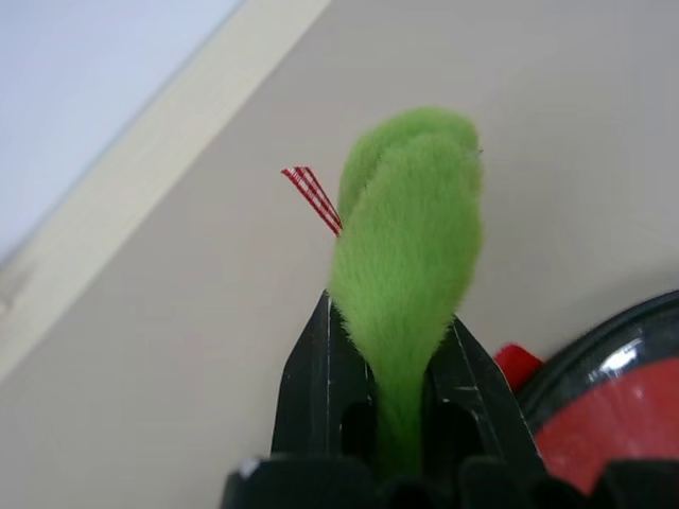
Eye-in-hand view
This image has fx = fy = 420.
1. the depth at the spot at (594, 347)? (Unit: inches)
5.3 inches
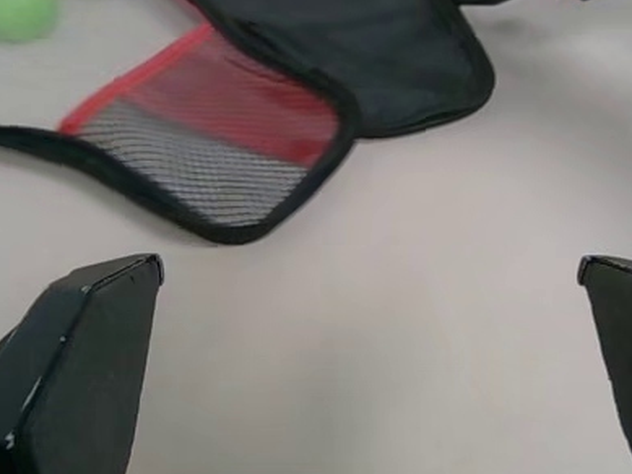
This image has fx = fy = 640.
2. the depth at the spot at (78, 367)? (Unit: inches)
2.7 inches
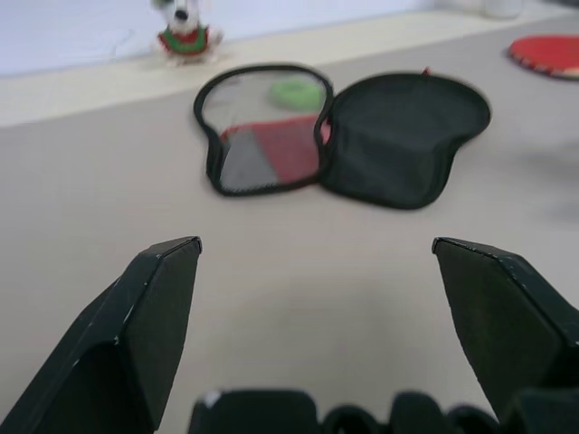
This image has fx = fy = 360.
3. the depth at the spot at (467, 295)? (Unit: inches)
3.4 inches
